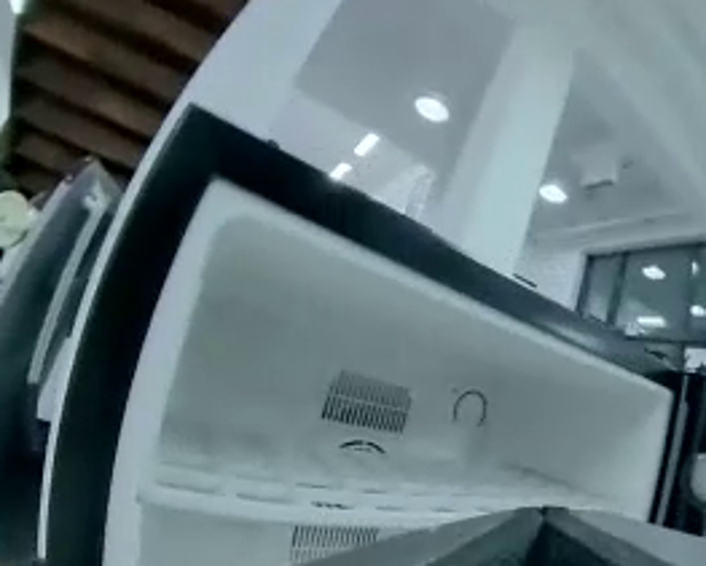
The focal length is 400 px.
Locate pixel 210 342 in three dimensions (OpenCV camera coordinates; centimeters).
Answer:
(-11.9, 4.7, 35.9)

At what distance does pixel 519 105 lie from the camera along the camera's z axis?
1.296 meters

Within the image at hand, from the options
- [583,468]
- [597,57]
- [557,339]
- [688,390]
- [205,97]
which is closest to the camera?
[557,339]

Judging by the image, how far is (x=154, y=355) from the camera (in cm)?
14.3

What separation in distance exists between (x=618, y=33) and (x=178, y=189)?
2252 mm

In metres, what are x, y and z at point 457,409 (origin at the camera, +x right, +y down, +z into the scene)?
(0.111, 0.143, 0.439)

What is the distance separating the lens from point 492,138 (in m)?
1.313

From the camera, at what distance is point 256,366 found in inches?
14.65

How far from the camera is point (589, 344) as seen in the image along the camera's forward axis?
23.4cm

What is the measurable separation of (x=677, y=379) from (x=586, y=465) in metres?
0.137

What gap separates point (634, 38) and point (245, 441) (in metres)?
2.271

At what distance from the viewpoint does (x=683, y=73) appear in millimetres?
1510

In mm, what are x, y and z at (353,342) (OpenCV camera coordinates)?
(-1, 55, 397)

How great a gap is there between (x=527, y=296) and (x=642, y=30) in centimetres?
213.4

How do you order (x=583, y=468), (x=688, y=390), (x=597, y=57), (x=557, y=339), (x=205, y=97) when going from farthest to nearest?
(x=597, y=57) → (x=205, y=97) → (x=583, y=468) → (x=688, y=390) → (x=557, y=339)

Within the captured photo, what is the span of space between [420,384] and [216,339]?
202 millimetres

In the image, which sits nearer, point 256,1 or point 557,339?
point 557,339

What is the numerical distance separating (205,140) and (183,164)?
11mm

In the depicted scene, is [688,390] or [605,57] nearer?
[688,390]

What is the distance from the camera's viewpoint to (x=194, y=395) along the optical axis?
35.2 cm

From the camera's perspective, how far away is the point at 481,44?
1.801 metres

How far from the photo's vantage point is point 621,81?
155.4 cm

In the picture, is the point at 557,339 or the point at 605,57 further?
the point at 605,57
